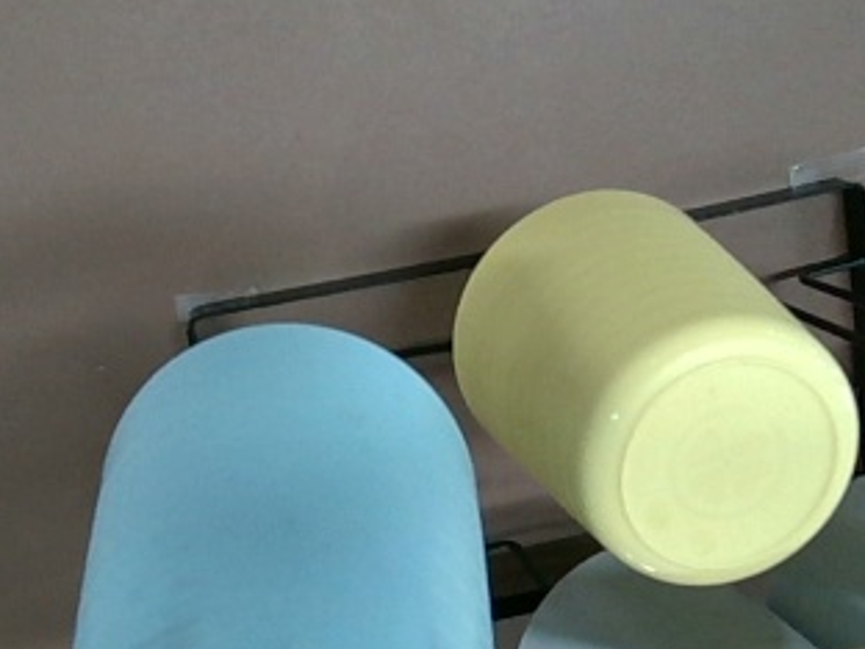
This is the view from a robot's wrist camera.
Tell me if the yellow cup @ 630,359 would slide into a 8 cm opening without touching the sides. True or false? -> true
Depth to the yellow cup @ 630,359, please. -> 20.2 cm
